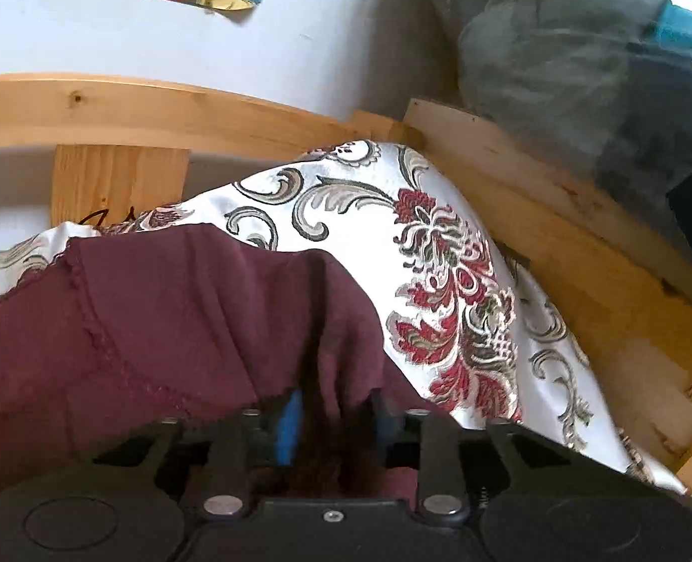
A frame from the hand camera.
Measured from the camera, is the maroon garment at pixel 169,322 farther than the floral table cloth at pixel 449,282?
no

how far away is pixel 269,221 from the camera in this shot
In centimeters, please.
24.4 cm

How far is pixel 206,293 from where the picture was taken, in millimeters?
189 mm

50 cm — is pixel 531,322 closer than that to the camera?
yes

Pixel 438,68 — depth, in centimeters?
49.3 cm

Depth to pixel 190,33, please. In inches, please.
11.0 in

